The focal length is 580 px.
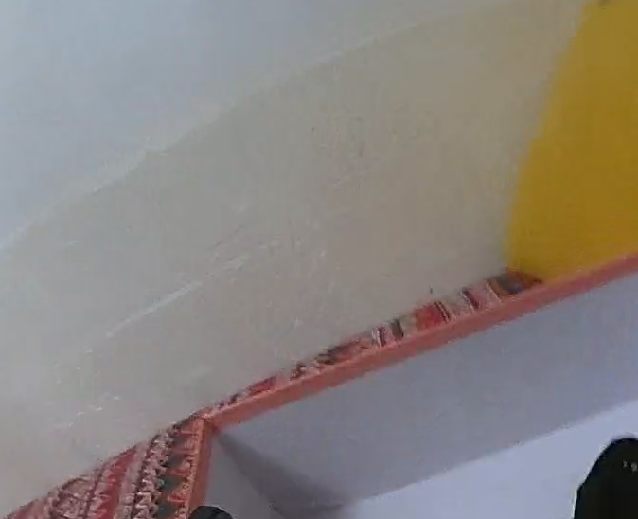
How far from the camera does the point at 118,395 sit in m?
0.78

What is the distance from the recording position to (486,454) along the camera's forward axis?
0.43 m

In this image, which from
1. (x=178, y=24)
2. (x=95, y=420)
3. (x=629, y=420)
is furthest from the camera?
(x=95, y=420)

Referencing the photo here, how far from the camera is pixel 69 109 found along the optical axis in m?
0.67

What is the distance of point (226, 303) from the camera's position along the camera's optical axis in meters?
0.75

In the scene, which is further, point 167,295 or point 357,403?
point 167,295

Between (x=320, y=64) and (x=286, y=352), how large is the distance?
36.7cm

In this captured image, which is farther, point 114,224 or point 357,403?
point 114,224

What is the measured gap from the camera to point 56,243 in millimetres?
716

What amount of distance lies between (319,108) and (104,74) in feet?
0.90

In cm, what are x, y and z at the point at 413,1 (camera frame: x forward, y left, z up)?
(65.0, -9.5, 31.3)

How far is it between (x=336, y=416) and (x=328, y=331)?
0.35 metres

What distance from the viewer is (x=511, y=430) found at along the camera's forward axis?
1.371 feet

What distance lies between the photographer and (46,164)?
0.69 meters

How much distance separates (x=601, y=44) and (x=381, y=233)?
0.35 meters

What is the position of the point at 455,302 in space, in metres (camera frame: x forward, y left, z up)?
(0.715, -0.171, -0.054)

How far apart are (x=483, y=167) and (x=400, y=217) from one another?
12.2 cm

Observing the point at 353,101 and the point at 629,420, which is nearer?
the point at 629,420

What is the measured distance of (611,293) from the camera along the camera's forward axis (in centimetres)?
37.6

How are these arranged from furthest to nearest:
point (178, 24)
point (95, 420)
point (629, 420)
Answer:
point (95, 420) → point (178, 24) → point (629, 420)

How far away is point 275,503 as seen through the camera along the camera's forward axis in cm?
45.2

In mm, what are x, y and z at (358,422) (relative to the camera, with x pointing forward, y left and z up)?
(421, -27, -120)
